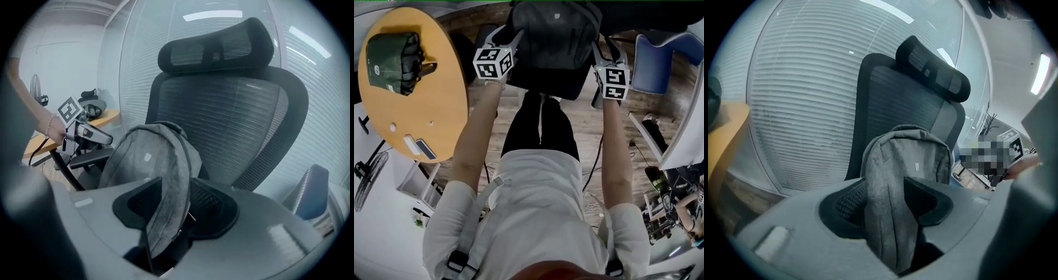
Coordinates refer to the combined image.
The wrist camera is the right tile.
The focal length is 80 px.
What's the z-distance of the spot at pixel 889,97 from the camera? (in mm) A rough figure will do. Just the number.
268
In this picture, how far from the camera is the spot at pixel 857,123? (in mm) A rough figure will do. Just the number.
241
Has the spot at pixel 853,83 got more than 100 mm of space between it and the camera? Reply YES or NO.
YES.
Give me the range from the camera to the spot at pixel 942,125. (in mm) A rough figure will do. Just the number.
369
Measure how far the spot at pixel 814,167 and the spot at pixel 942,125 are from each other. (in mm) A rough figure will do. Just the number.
690
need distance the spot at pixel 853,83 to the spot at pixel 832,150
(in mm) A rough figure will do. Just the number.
304
